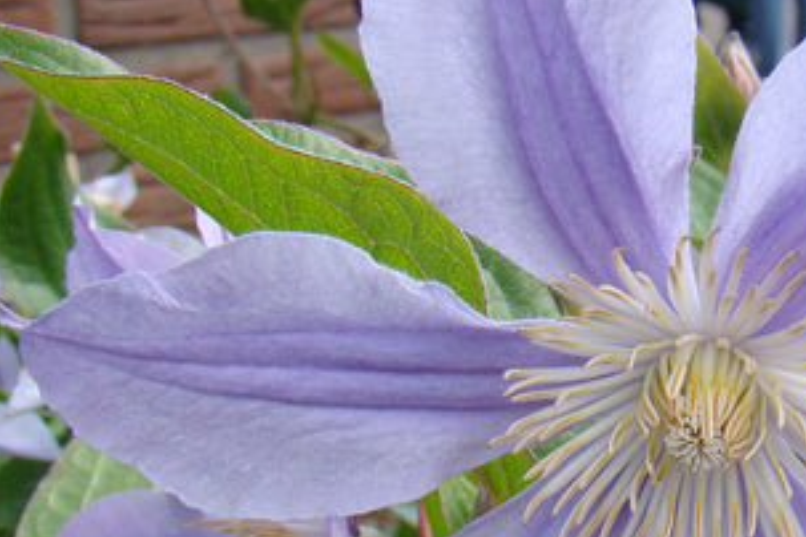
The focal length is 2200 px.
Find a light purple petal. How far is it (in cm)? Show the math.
Pixel: (277, 378)
Endpoints: (27, 362), (554, 357)
Apparent size = √((554 - 27)² + (362 - 357)²) = 527 px
True size ≈ 5.9 cm
Distance from the camera = focal length · true size / apparent size = 2200 · 5.9 / 527 = 24.6 cm
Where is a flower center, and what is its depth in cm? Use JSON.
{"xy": [695, 424], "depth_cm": 26.9}
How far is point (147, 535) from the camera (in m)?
0.306
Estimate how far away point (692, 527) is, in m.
0.273
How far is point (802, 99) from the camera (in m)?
0.253
